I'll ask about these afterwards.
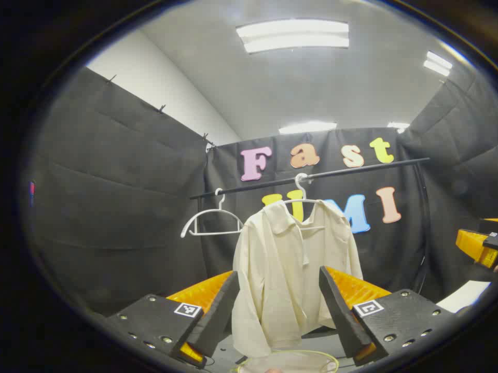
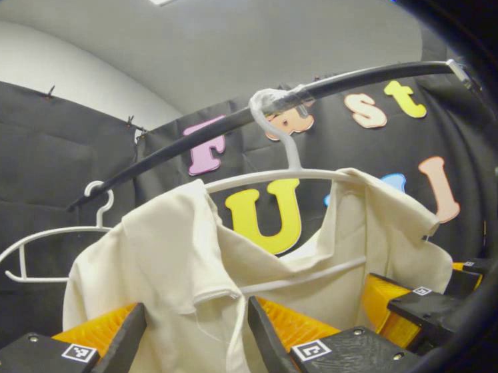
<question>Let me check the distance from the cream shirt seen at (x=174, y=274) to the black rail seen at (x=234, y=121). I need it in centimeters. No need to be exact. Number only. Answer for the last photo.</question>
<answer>17</answer>
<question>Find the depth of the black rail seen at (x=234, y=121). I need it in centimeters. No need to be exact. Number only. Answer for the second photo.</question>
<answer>21</answer>
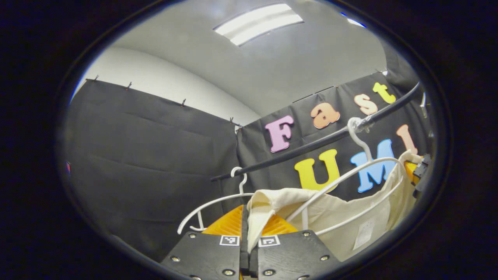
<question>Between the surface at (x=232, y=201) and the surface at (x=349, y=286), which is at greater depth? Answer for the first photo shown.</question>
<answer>surface at (x=232, y=201)</answer>
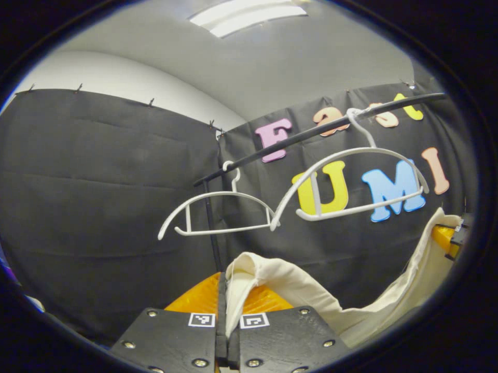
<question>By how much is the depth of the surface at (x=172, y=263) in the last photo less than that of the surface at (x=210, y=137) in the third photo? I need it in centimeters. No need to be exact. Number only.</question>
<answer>45</answer>
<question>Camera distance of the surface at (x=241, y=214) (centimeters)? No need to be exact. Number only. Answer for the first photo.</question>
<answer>98</answer>
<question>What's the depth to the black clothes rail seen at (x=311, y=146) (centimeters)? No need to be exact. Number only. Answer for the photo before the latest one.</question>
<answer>22</answer>
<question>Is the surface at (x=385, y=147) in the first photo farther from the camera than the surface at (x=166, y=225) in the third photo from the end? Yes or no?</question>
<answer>Yes</answer>
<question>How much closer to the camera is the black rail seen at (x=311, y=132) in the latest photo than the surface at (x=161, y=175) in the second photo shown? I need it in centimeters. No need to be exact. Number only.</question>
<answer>77</answer>
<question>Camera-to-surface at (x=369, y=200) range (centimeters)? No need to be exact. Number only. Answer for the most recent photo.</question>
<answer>70</answer>
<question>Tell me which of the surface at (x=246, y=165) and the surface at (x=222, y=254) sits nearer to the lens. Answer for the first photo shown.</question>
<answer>surface at (x=222, y=254)</answer>
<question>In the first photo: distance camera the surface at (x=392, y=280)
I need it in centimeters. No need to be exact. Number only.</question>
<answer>51</answer>
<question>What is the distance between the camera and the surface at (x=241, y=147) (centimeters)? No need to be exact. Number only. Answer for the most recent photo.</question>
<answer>129</answer>
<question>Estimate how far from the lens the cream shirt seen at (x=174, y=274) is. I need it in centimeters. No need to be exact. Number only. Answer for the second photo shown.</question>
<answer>12</answer>
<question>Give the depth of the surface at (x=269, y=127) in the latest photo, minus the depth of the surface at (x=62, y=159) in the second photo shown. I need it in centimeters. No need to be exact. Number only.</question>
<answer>50</answer>
